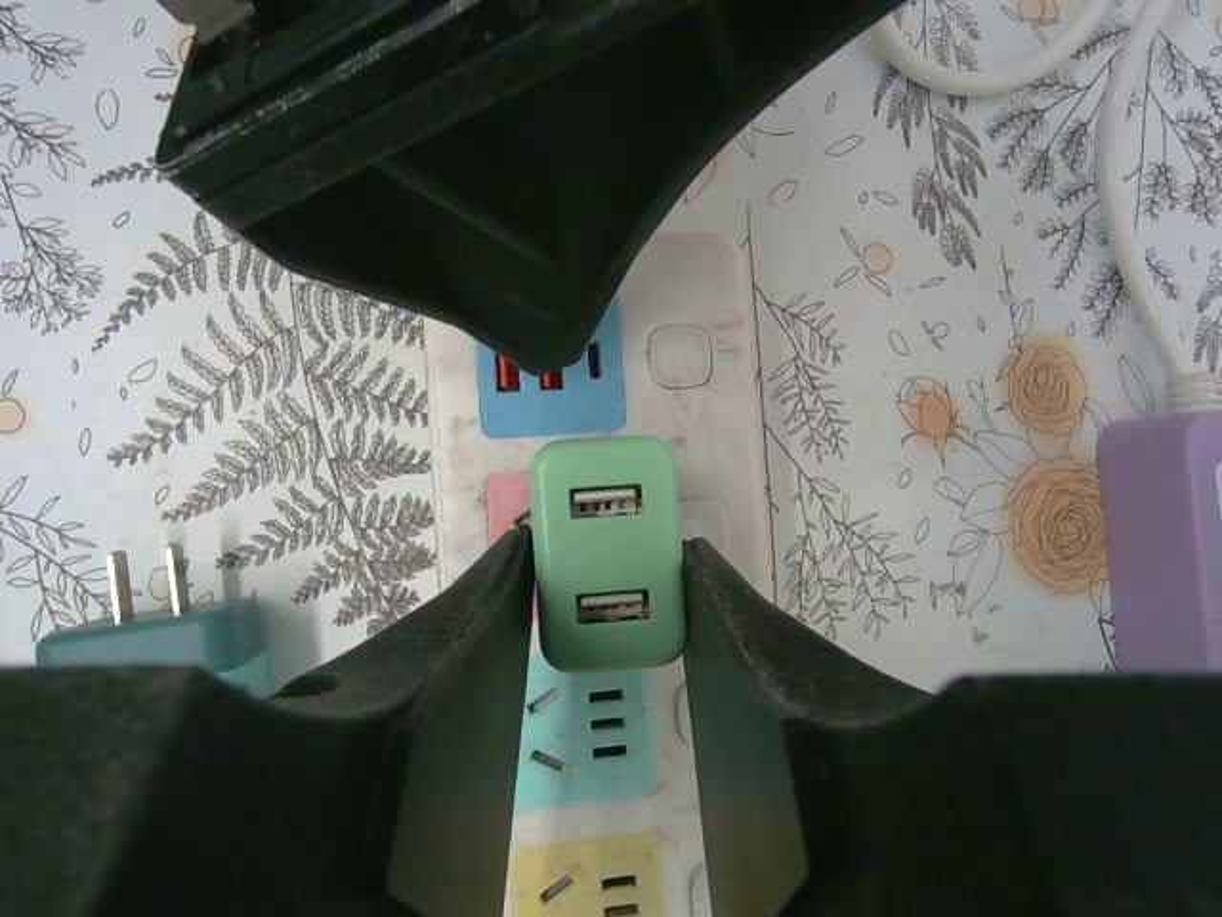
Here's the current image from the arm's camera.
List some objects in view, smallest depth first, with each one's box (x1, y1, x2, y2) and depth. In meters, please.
1. teal plug adapter: [36, 544, 271, 697]; 0.168 m
2. white power strip: [426, 233, 771, 917]; 0.180 m
3. purple power adapter: [1098, 411, 1222, 672]; 0.206 m
4. white cable: [871, 0, 1115, 97]; 0.220 m
5. white cable: [1096, 0, 1222, 413]; 0.231 m

